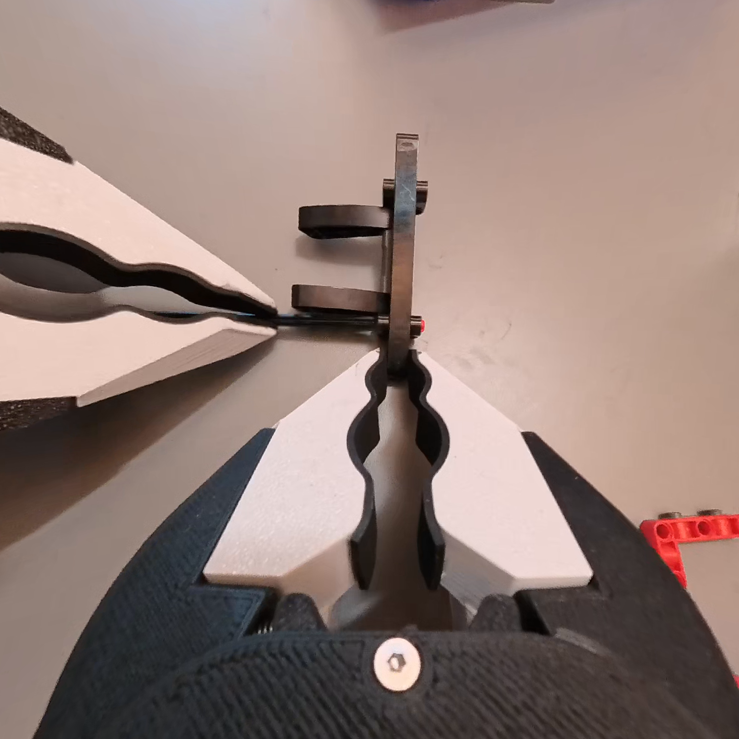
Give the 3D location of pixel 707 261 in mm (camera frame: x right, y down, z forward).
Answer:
(156, -49, 173)

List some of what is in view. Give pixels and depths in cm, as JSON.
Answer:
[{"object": "red pin", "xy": [422, 325], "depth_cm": 14.6}, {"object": "axle", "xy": [329, 322], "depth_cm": 15.4}]

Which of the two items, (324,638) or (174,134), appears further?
(174,134)

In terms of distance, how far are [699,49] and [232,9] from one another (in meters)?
0.252

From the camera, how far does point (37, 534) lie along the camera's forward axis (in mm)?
134

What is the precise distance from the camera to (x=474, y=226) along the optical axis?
177mm

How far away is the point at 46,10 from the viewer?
21.0 cm

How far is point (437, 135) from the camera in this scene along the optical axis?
0.193 meters

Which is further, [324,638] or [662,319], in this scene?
[662,319]

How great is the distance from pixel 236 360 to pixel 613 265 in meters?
0.166

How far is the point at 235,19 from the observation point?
0.212 m

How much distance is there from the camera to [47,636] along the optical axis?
0.125 m

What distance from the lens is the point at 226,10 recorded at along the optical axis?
0.703 ft

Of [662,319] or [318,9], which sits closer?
[662,319]

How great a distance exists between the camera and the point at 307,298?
14.6cm

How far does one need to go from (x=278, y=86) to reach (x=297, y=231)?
81 mm

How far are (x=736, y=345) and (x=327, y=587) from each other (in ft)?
0.642

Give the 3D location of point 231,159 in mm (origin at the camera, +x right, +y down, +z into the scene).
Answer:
(-60, -92, 185)
